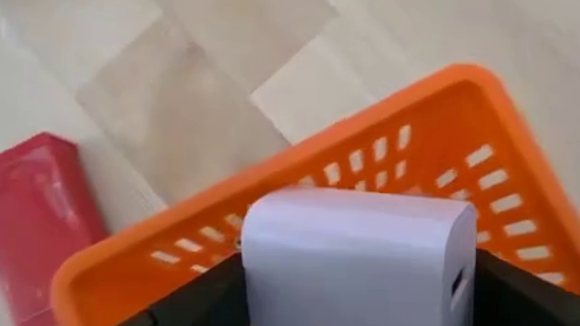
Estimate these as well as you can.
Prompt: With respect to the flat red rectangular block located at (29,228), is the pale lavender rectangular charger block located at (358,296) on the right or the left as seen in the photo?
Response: Right

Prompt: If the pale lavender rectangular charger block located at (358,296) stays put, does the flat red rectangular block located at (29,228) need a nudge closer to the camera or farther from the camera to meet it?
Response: Closer

